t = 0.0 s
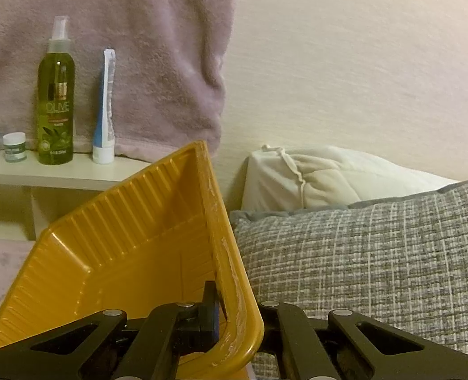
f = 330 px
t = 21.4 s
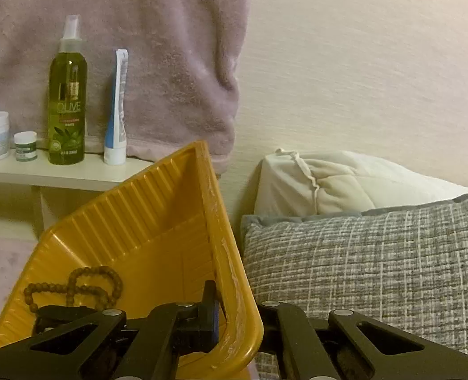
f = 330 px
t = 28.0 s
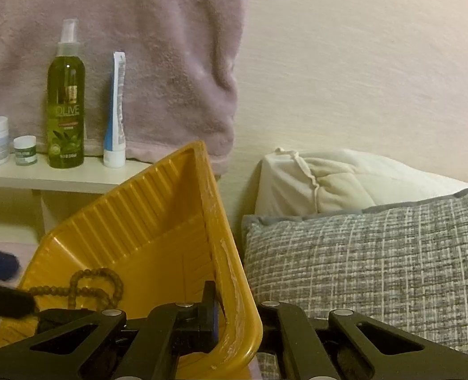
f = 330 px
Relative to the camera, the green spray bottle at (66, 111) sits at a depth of 33.8 cm.
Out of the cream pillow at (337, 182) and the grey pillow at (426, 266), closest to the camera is the grey pillow.
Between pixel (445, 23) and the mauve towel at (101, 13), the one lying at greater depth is pixel (445, 23).
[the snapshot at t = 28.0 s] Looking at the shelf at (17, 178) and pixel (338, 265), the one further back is the shelf at (17, 178).
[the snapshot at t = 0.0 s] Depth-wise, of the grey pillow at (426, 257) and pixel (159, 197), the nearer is the grey pillow at (426, 257).
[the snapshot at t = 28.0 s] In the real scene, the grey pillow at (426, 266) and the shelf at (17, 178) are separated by 41.4 cm, point to point.
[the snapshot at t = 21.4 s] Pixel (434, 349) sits 6.2 cm from the camera.
